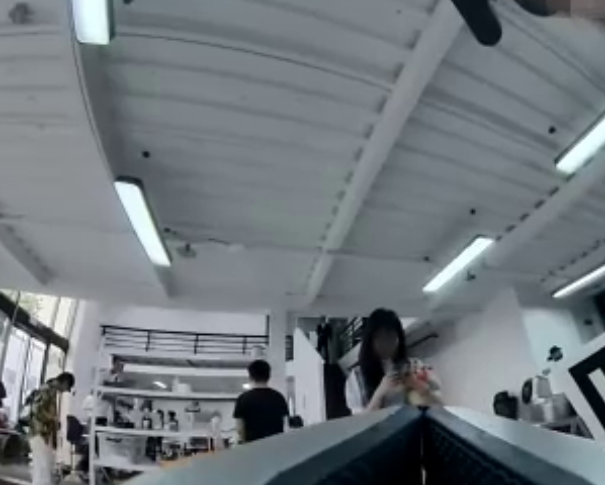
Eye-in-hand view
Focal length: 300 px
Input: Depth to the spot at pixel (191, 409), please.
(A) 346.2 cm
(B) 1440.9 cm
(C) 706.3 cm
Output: A
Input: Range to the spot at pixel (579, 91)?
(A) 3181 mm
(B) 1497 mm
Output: B
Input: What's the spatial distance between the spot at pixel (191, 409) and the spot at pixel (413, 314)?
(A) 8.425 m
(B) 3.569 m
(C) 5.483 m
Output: B
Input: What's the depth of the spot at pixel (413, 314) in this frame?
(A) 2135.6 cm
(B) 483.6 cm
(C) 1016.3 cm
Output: B
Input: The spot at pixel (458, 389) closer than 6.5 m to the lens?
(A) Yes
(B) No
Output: A
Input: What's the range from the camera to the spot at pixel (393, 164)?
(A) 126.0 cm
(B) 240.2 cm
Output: B
